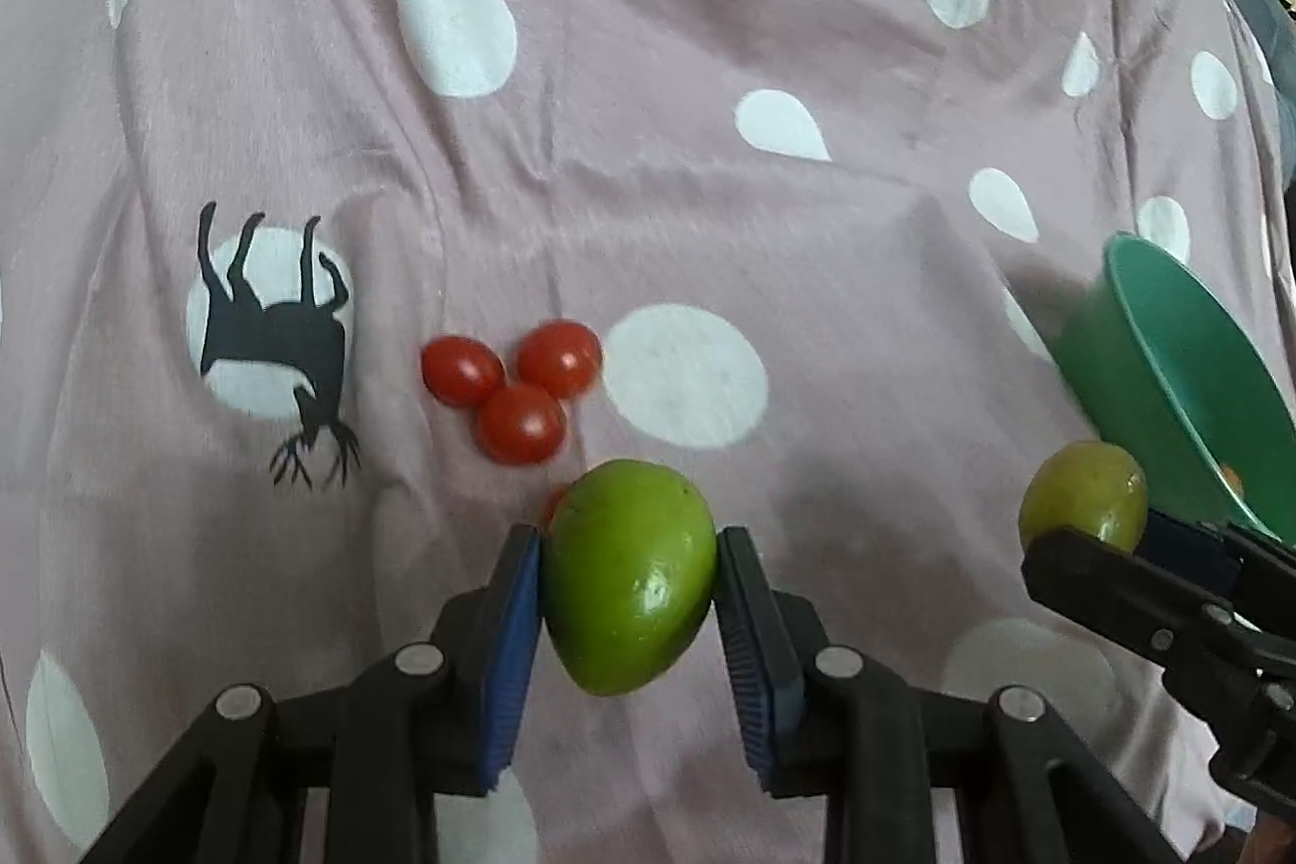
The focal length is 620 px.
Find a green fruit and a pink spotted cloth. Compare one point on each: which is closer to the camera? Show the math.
Green fruit: pixel (626, 569), depth ≈ 10.2 cm
Pink spotted cloth: pixel (721, 53), depth ≈ 31.2 cm
Depths: 10.2 < 31.2
Answer: green fruit
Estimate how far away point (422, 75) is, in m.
0.226
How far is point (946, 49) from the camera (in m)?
0.337
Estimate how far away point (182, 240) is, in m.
0.171
